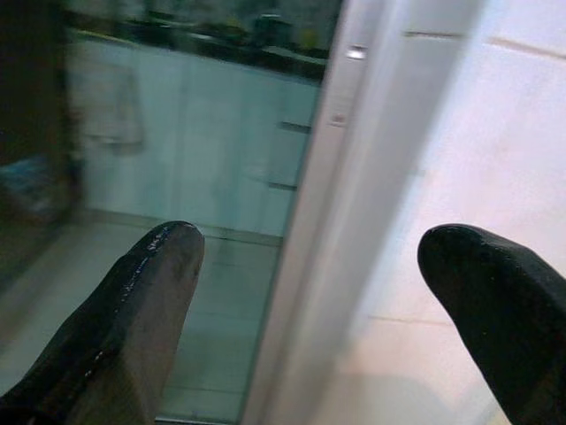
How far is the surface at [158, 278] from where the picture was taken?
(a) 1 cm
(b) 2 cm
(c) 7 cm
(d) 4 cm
c
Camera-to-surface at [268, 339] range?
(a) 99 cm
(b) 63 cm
b
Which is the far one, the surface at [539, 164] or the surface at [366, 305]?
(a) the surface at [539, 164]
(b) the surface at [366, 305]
b
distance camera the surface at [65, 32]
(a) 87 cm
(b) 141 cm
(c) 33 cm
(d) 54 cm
a
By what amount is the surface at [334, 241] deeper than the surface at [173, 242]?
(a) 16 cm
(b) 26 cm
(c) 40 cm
c
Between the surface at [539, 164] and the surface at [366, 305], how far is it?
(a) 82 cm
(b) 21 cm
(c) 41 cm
b
